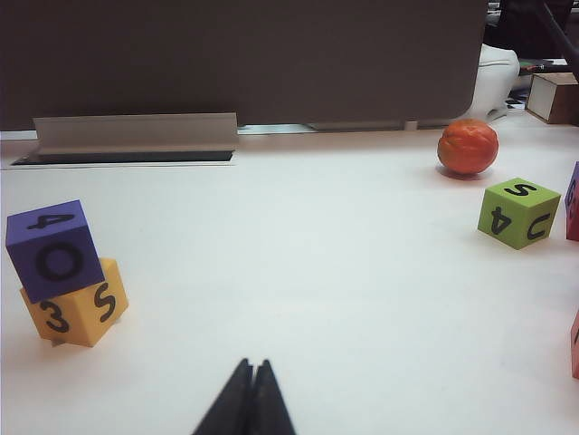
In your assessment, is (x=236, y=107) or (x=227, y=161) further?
(x=236, y=107)

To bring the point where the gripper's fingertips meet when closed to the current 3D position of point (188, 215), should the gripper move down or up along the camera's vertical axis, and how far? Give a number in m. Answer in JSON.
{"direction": "up", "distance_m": 0.038}

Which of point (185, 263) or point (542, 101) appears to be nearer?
point (185, 263)

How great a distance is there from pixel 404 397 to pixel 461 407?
0.117ft

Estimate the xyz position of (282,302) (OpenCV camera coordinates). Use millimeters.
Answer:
(-11, 76, 363)

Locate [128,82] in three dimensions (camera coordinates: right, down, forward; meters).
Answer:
(-0.297, -0.237, 0.738)

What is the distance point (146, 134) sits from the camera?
2.454 feet

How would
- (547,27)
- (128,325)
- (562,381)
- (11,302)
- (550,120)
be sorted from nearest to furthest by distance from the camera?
1. (562,381)
2. (128,325)
3. (11,302)
4. (547,27)
5. (550,120)

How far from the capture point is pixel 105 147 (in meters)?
0.757

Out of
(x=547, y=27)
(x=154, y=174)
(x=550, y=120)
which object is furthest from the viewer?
(x=550, y=120)

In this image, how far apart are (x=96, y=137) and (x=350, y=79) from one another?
47.0cm

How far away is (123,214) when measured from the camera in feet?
1.710

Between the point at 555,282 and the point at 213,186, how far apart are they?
0.424 metres

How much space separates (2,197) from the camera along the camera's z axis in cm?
58.2

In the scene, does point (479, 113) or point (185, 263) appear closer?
point (185, 263)

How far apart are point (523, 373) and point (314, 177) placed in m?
0.379

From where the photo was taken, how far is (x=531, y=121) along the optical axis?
0.796 metres

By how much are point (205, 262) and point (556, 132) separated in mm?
670

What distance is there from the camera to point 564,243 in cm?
42.9

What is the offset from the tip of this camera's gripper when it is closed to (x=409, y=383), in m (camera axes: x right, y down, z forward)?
(0.088, 0.078, 0.189)

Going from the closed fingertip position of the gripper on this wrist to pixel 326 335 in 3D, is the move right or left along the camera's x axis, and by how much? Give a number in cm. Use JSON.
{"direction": "right", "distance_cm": 3.4}

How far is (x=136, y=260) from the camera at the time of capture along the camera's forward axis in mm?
429

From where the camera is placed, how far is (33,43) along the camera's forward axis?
2.314ft

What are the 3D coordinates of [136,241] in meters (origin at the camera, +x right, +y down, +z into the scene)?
(-0.178, 0.028, 0.462)

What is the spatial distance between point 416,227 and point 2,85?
768mm

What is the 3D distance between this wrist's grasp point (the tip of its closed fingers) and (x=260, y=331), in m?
0.245

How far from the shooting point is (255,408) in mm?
88
